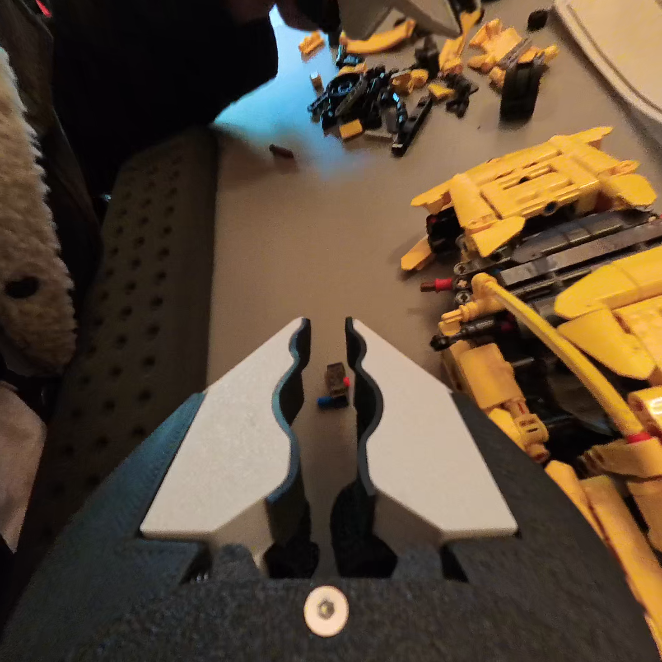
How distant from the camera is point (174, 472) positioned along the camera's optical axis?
0.236ft

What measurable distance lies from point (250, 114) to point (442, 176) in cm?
21.2

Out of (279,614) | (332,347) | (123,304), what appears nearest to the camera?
(279,614)

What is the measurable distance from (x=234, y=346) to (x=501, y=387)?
0.155 m

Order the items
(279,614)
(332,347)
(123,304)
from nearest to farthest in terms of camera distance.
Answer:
(279,614) → (332,347) → (123,304)

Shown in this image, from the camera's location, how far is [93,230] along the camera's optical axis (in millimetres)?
278

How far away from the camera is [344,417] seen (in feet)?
0.595

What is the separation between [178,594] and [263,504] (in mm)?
20

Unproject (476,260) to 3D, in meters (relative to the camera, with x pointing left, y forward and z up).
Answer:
(-0.068, 0.174, 0.032)

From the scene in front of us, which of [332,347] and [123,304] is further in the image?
[123,304]

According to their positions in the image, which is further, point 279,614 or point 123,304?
point 123,304

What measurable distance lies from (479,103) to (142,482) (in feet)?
1.023

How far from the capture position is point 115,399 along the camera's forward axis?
0.204 m

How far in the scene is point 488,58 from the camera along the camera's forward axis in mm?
283

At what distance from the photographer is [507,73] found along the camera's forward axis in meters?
0.234

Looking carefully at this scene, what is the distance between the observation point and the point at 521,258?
0.150m

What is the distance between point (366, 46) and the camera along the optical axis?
0.346 m

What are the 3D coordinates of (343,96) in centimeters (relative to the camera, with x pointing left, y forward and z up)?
(-1.0, 30.8, 18.5)

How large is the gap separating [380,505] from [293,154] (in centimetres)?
30.0

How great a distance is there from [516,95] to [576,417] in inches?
8.36

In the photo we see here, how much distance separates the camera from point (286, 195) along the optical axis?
0.285 m

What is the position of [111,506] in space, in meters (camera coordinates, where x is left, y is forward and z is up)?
(0.041, 0.065, -0.033)
